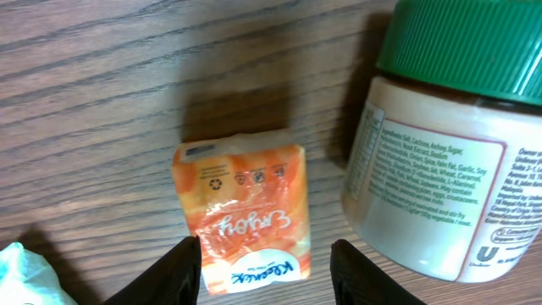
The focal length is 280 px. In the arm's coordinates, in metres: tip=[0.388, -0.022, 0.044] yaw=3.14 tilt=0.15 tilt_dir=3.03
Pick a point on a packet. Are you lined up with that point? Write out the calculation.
Packet: at (240, 174)
Going straight down, the gripper lands at: (264, 231)
Gap right in the picture ≈ -0.008 m
Gap up in the picture ≈ 0.023 m
Picture right, in the arm's axes = (cos(yaw), sin(yaw)) = (cos(3.14), sin(3.14)) = (-1.000, 0.002)
Picture up, in the arm's axes = (-sin(yaw), cos(yaw)) = (-0.002, -1.000)
Move = gap right · picture right + gap up · picture up = -0.008 · (-1.000, 0.002) + 0.023 · (-0.002, -1.000) = (0.008, -0.023) m
Target = tip + move = (0.388, -0.022) + (0.008, -0.023) = (0.396, -0.045) m
Distance to move = √(0.008² + (-0.023)²) = 0.024 m
Lined up (within 0.02 m)? 0.024 ≥ 0.02, so no
